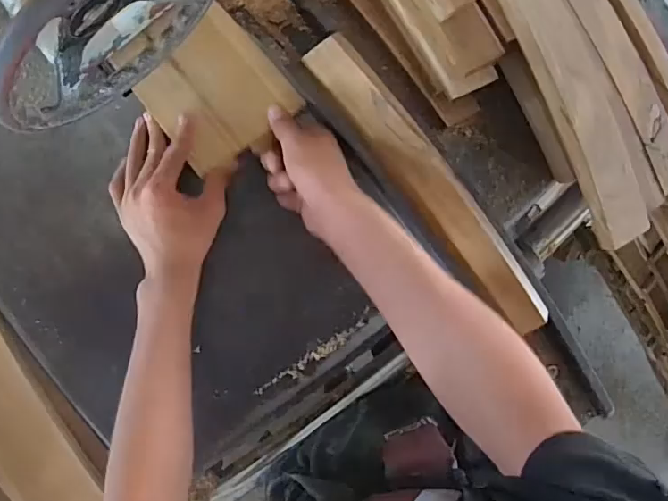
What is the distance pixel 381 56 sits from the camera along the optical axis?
0.550 metres

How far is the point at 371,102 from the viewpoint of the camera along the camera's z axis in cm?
49.3

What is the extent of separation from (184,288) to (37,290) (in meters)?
0.187

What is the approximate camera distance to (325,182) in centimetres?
46.6

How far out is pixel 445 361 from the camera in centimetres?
42.3

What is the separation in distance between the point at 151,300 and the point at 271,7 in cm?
31.7

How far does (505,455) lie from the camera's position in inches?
15.03

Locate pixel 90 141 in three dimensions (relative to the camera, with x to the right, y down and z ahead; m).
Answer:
(-0.250, -0.115, 0.524)

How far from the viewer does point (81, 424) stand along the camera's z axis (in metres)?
0.552

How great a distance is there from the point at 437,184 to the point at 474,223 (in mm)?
51

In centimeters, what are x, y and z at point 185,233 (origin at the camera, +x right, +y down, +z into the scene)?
(-13.5, -1.5, 49.0)

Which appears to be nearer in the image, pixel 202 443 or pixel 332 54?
pixel 332 54

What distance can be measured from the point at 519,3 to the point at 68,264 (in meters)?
0.519

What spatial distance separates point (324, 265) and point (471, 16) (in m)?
0.289

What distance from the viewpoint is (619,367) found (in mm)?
1481

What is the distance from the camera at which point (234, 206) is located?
571 mm

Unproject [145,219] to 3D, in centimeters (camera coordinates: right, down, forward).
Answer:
(-17.1, -2.8, 47.8)

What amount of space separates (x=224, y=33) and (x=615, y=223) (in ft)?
1.356

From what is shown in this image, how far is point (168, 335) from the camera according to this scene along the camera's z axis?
1.535 ft
